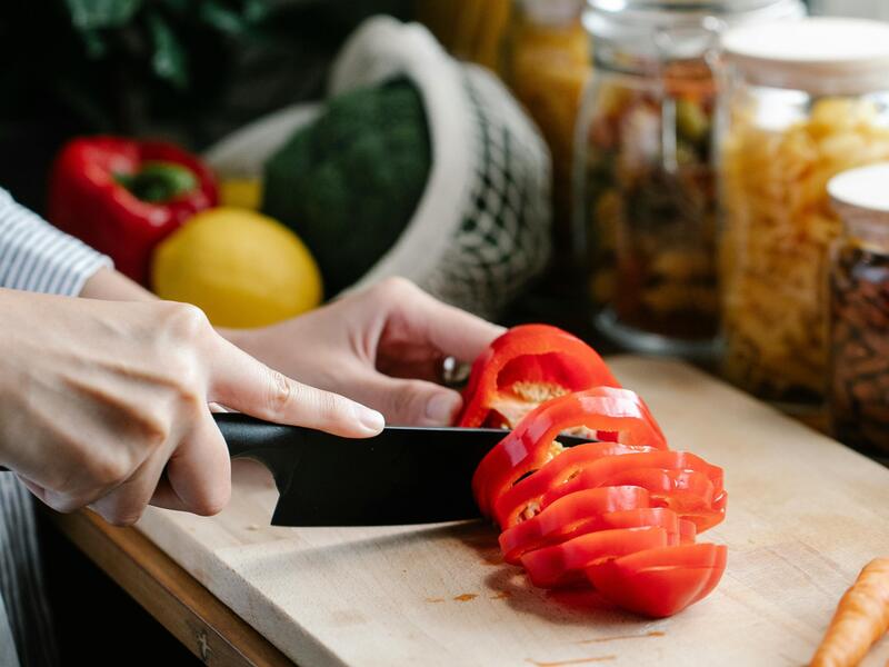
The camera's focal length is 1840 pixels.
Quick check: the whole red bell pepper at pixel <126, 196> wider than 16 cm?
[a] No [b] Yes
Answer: a
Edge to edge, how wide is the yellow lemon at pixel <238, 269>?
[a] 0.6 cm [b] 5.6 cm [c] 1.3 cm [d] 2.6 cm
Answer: b
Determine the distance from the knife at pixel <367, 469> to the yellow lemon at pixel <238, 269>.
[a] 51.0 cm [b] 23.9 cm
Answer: b
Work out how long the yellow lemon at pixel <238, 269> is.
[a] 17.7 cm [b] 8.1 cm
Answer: b
